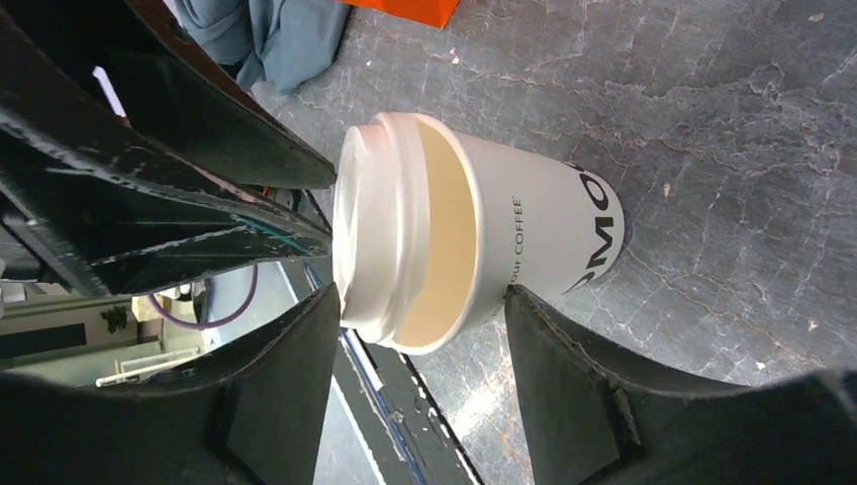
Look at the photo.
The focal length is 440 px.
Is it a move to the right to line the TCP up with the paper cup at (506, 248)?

Yes.

